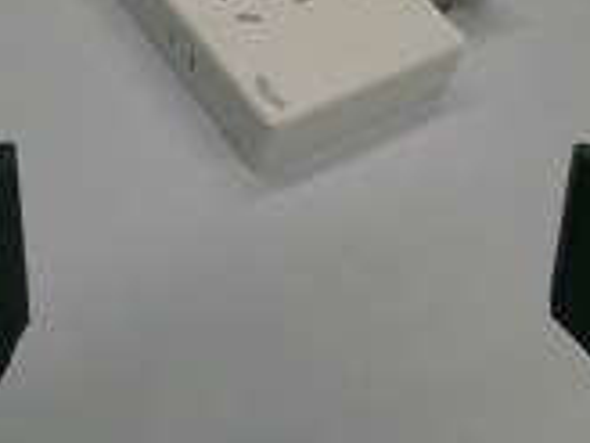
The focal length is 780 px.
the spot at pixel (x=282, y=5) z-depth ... 26 centimeters
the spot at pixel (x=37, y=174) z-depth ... 24 centimeters
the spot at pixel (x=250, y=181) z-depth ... 25 centimeters
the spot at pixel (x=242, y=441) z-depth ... 21 centimeters
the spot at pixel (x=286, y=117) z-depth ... 24 centimeters
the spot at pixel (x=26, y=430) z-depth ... 20 centimeters
